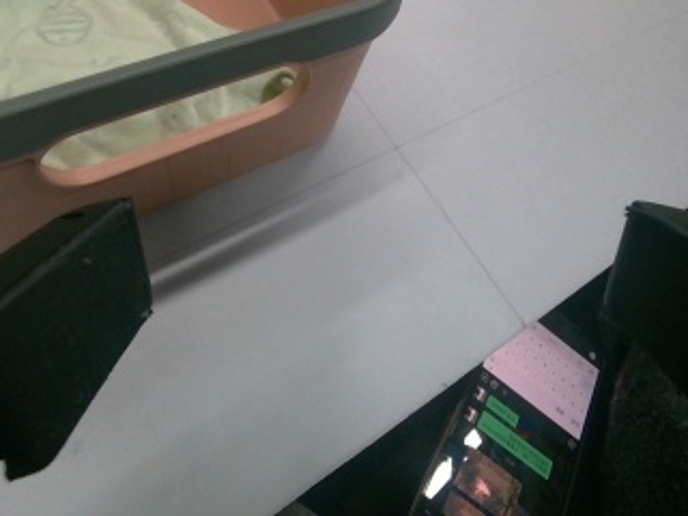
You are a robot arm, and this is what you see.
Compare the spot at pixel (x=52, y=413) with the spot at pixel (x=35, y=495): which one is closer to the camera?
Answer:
The spot at pixel (x=52, y=413).
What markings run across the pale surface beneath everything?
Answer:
Thin dark seam lines cross it, dividing it into sections.
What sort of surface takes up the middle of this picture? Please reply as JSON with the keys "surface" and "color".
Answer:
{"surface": "smooth flat panels or tiles", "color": "pale grey-white"}
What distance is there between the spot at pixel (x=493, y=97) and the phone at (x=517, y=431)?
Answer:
18.2 centimetres.
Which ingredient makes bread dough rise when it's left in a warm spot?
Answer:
Yeast
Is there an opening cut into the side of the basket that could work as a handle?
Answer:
Yes, there is.
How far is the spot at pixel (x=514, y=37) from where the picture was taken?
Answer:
28.1 centimetres.
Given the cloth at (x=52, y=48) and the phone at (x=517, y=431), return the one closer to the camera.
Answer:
The cloth.
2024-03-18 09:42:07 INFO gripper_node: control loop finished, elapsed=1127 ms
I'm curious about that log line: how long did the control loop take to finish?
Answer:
The control loop took 1127 ms to finish.
